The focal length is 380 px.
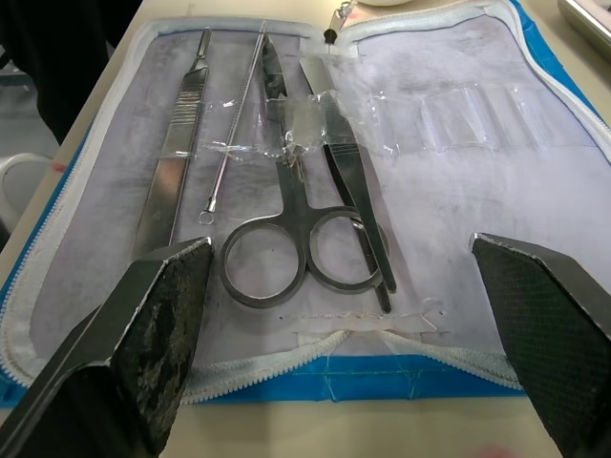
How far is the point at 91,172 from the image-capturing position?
11.7 centimetres

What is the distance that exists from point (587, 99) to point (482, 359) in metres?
0.11

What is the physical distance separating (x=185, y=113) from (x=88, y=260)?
0.06 meters

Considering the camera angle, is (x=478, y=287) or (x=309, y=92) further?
(x=309, y=92)

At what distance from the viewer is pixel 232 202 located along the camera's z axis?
0.11m

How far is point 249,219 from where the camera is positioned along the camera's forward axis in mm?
106

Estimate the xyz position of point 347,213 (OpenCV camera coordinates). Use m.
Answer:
(0.011, -0.003, 0.105)

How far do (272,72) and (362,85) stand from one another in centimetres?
3.5

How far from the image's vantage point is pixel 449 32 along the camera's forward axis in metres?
0.16

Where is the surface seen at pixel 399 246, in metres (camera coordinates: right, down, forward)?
(0.025, 0.006, 0.098)

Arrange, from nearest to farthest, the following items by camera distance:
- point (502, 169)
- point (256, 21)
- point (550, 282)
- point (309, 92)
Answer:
point (550, 282)
point (502, 169)
point (309, 92)
point (256, 21)

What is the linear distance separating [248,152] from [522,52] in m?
0.12

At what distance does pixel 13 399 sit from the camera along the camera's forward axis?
80 millimetres

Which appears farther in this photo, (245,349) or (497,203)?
(497,203)

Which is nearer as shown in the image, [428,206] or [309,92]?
[428,206]

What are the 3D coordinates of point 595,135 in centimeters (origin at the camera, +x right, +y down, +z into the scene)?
(9.0, -2.8, 11.4)

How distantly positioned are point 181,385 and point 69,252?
51 mm

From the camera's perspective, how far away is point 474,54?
0.485 ft

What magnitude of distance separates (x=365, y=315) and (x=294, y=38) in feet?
0.41

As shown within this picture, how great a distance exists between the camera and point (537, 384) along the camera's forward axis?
0.07 metres

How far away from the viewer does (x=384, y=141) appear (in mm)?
121

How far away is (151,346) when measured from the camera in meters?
0.06

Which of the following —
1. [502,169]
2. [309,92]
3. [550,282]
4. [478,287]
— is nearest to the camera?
[550,282]
